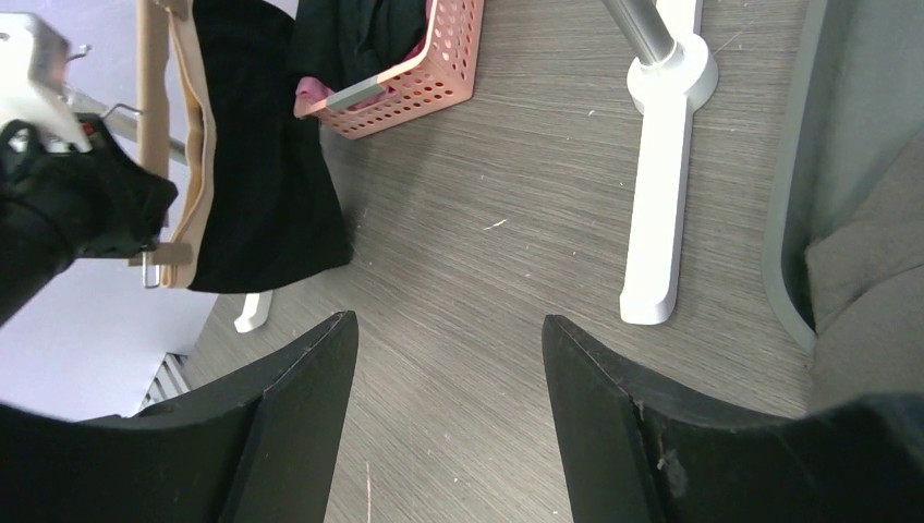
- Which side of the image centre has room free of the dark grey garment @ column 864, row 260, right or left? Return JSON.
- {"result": "left"}
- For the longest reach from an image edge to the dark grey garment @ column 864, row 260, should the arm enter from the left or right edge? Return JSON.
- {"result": "left"}
